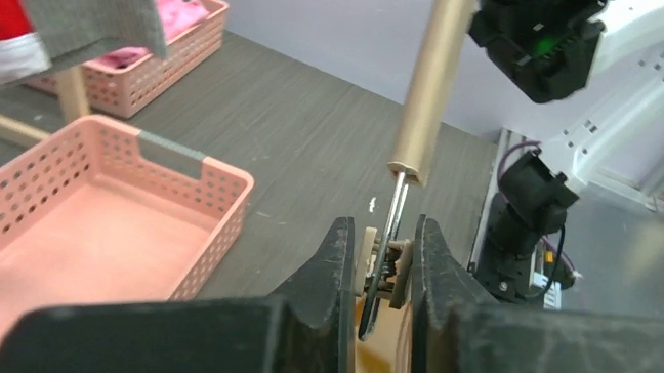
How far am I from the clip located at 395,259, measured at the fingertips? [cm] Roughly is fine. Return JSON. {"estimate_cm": 2}
